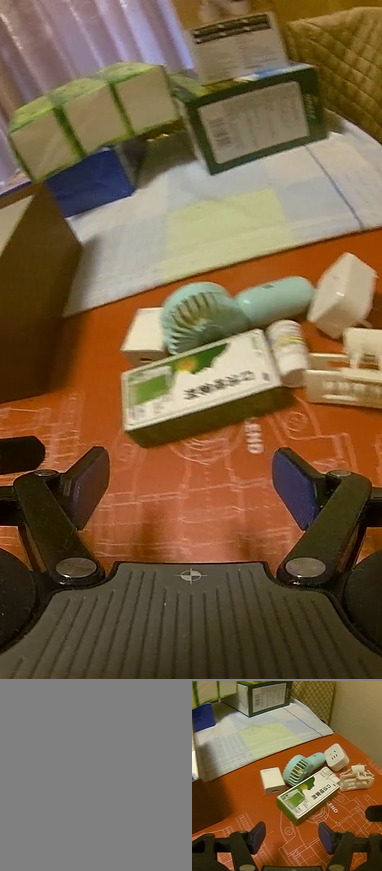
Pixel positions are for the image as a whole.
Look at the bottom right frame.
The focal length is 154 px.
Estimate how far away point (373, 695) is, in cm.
63.6
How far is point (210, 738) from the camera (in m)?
0.377
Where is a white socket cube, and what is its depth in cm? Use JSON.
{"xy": [336, 757], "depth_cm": 32.3}
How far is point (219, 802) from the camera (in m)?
0.264
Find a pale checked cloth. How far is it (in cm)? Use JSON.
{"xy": [263, 739], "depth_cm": 39.1}
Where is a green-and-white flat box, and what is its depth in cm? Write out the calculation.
Pixel: (307, 795)
Opposite edges: (300, 782), (319, 807)
Size in pixels = sqrt((319 - 300)^2 + (807 - 782)^2) = 31 px
Physical size ≈ 5.4 cm
Distance from the camera = focal length * physical size / size in pixels = 154 * 5.4 / 31 = 26.8 cm
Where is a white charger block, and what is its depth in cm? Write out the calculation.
Pixel: (272, 781)
Opposite edges: (262, 784), (283, 779)
Size in pixels = sqrt((283 - 262)^2 + (784 - 779)^2) = 22 px
Physical size ≈ 3.9 cm
Distance from the camera = focal length * physical size / size in pixels = 154 * 3.9 / 22 = 27.3 cm
